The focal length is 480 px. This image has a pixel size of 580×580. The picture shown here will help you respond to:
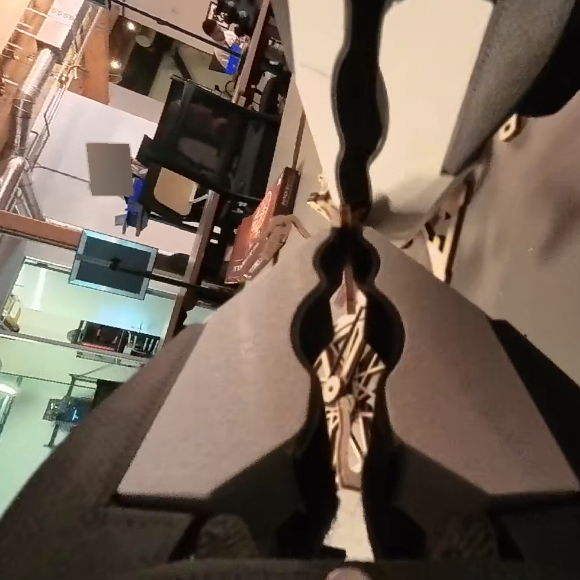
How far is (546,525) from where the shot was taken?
58 millimetres

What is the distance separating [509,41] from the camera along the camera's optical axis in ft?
0.27

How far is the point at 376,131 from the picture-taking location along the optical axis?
5.62 inches

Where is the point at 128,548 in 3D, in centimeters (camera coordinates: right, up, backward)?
(-1.9, -3.1, -6.3)

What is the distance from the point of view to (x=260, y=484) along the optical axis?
6.8 centimetres

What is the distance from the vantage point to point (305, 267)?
0.11m

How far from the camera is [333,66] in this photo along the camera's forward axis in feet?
0.41

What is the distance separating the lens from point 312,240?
0.12m

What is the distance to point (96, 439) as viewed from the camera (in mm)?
77

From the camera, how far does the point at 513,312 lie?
150mm
